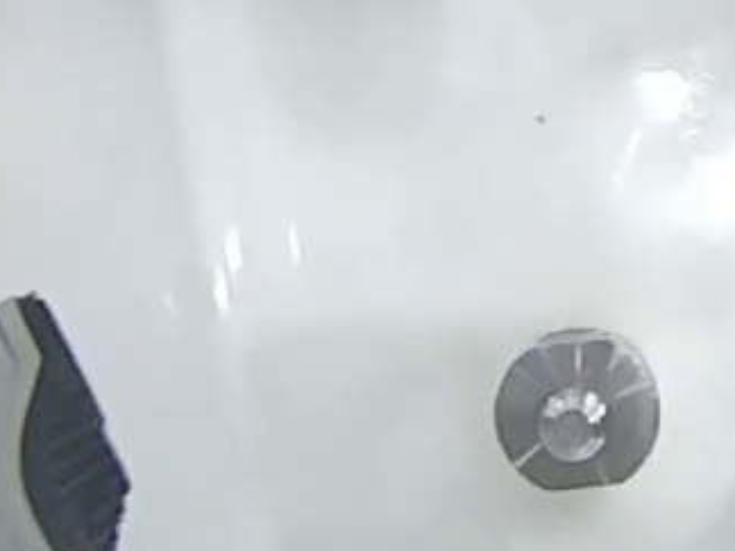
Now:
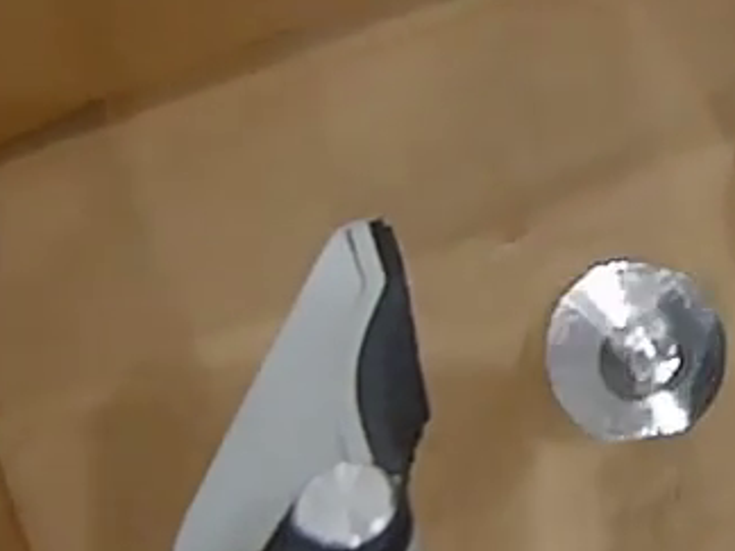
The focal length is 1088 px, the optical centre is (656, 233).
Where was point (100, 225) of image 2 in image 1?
out of view
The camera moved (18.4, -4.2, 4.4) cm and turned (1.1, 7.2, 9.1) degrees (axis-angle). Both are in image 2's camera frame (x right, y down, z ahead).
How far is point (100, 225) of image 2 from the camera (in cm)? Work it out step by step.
Match in image 1: out of view, so can't triangulate
Estimated depth ~ 18.1 cm
